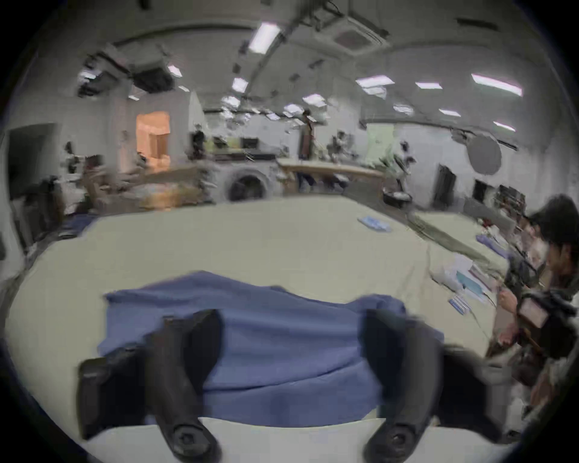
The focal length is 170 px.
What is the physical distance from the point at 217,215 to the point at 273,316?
1.942ft

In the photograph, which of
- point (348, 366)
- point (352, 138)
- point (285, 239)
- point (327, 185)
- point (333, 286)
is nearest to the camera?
point (348, 366)

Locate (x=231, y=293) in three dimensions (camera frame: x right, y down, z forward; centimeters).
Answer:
(-12.3, 13.0, 33.6)

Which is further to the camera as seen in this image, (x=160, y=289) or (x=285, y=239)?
(x=285, y=239)

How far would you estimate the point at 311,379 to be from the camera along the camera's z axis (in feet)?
0.642

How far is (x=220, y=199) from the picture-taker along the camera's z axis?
138.9 centimetres

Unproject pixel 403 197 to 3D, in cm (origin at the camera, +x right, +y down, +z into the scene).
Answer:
(262.9, -79.4, 335.2)

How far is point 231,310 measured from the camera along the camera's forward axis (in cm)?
29.9

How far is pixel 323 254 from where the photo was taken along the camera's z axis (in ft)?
1.732

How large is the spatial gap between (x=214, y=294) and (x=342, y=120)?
7.162 metres

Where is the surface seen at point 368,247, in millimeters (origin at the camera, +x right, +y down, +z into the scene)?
(290, 57, 592)

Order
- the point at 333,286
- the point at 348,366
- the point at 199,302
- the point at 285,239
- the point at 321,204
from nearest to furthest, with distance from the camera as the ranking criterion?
the point at 348,366 → the point at 199,302 → the point at 333,286 → the point at 285,239 → the point at 321,204

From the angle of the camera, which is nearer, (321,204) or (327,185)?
(321,204)

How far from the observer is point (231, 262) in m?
0.452

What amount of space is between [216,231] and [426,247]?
909mm

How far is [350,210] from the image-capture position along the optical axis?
976 mm

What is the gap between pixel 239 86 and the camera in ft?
16.184

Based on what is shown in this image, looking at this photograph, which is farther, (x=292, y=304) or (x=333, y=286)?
(x=333, y=286)

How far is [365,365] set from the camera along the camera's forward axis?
0.212 m

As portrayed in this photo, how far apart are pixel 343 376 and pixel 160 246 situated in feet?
2.016

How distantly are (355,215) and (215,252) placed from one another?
2.411 feet

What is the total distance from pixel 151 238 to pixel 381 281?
78.3cm

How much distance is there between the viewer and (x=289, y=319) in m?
0.298
